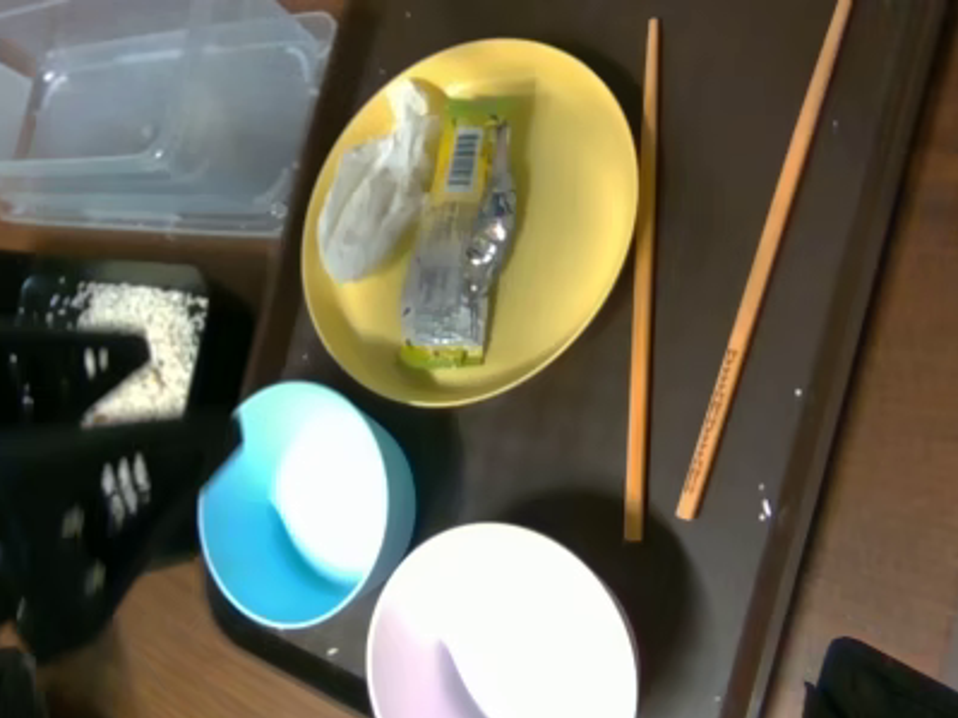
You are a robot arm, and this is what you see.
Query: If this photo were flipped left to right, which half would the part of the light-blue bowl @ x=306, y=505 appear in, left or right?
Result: right
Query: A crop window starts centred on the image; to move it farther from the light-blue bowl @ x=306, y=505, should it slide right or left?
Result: right
